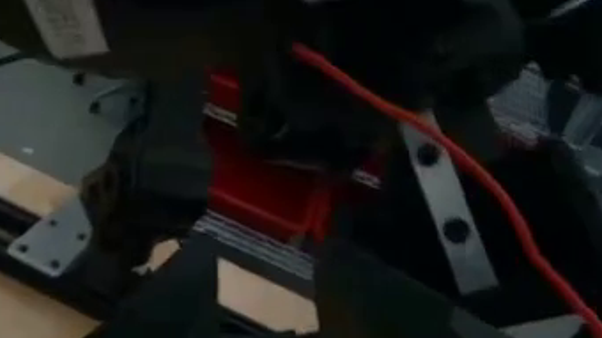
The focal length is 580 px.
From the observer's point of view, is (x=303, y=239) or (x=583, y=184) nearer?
(x=583, y=184)

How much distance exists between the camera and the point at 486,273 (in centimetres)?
15.0

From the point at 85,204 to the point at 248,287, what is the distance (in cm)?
21.4

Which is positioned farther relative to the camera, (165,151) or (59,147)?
(59,147)

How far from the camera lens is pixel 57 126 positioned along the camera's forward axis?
2489 mm

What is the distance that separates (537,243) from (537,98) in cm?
205.1

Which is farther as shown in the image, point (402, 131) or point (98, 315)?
point (98, 315)

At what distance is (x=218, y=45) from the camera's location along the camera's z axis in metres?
0.094

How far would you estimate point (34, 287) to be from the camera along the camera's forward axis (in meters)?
0.456

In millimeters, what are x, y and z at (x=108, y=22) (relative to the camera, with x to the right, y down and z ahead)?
(-29, -22, 83)

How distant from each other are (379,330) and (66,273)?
44.2 centimetres

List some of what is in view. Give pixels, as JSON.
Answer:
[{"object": "single red strand", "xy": [482, 172]}]

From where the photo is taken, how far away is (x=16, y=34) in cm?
8.3

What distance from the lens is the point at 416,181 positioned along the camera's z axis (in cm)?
15.8

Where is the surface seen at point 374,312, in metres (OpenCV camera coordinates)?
(0.009, 0.019, 0.077)

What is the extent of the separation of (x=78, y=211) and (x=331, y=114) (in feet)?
1.466

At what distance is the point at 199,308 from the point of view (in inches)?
2.96

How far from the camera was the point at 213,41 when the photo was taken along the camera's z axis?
0.092 metres
